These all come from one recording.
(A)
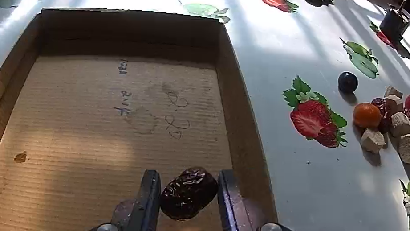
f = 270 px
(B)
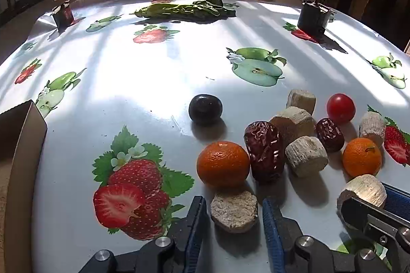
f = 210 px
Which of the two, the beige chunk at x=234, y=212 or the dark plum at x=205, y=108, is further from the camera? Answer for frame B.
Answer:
Looks like the dark plum.
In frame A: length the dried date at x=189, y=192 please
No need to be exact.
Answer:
Roughly 0.03 m at its longest.
